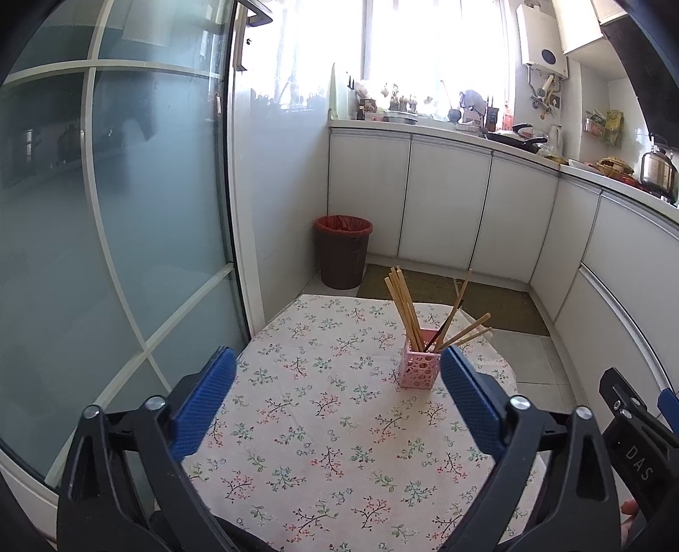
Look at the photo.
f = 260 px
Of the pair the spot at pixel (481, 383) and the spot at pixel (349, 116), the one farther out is the spot at pixel (349, 116).
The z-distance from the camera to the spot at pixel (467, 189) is 111 centimeters.
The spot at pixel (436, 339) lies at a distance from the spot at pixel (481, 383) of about 43 centimeters.
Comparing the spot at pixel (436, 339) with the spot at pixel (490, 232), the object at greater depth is the spot at pixel (490, 232).
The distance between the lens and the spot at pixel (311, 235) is 123 centimeters.
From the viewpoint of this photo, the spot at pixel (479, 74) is 123 centimeters away.
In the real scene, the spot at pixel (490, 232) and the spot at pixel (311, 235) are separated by 91 centimeters, point to point.
